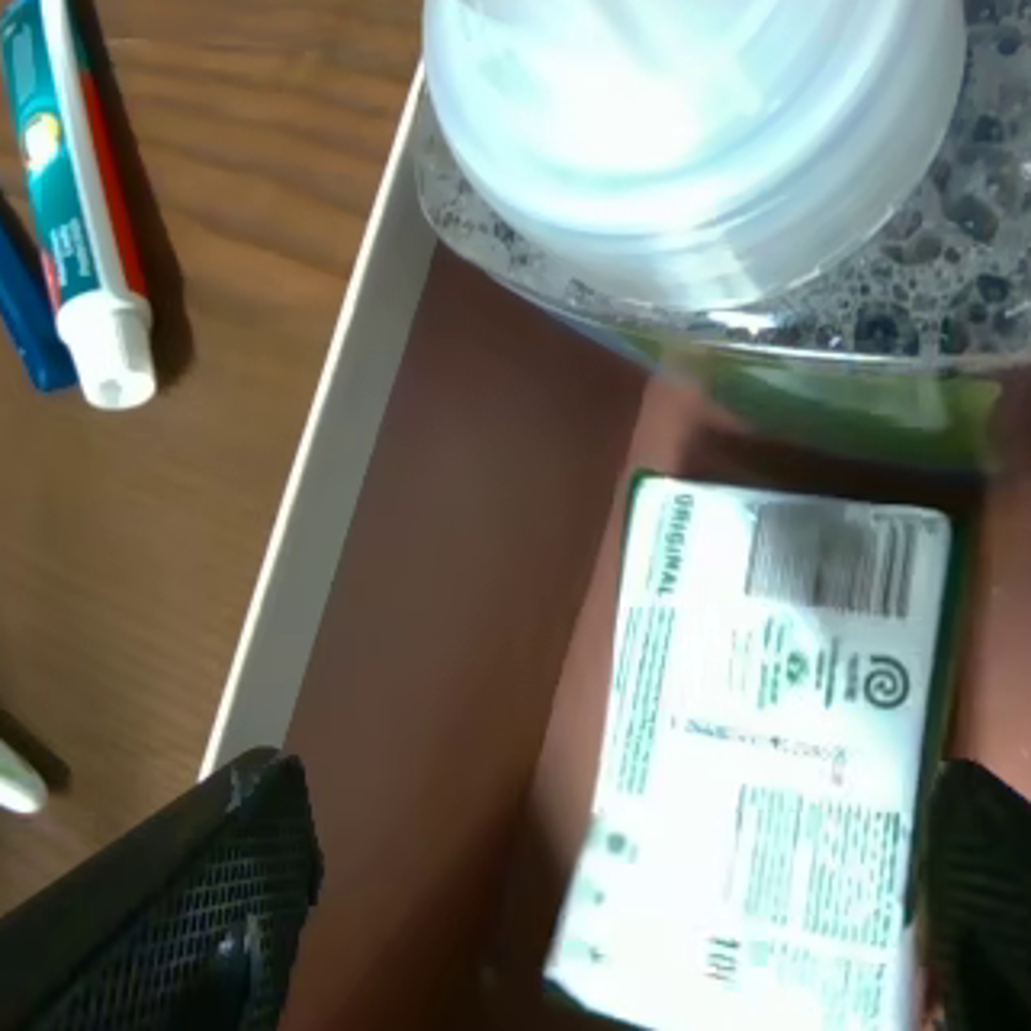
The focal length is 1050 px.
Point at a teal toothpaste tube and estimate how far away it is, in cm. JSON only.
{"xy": [52, 97], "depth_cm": 27.3}
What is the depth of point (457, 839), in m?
0.183
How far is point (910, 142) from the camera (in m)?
0.082
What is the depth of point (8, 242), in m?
0.287
